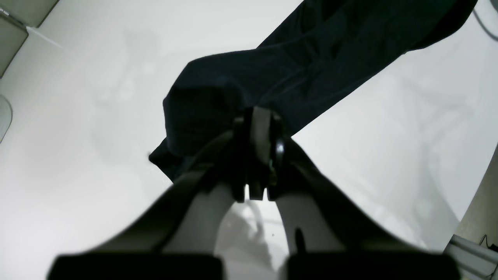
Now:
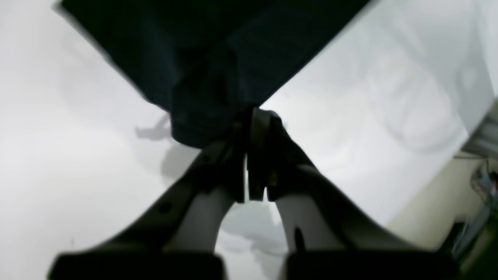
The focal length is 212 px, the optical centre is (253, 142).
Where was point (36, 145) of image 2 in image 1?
out of view
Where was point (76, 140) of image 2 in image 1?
out of view
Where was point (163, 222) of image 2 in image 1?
on the gripper
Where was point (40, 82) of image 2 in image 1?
[75, 242]
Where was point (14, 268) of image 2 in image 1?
out of view
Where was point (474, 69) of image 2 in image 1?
[418, 212]
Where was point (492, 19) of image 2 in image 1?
[421, 177]
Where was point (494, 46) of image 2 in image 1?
[429, 194]
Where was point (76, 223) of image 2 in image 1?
out of view
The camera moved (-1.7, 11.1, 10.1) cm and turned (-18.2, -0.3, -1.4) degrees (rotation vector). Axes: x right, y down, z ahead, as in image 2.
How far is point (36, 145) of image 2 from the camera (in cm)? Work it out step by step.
In image 1: out of view, so can't triangulate
Depth by eye ≈ 27.2 cm
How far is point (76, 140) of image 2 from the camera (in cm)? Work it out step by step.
In image 1: out of view, so can't triangulate
Depth by eye ≈ 27.5 cm
